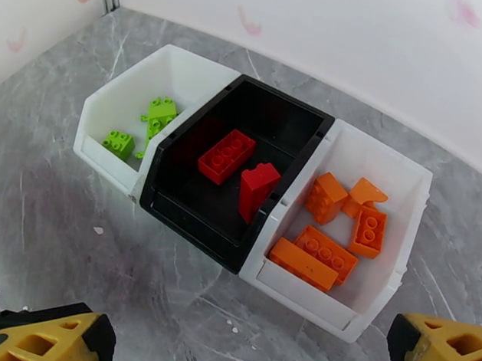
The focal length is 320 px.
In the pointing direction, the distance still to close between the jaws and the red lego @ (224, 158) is 269 millimetres.
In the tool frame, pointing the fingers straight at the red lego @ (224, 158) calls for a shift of 29 millimetres left and 60 millimetres down.
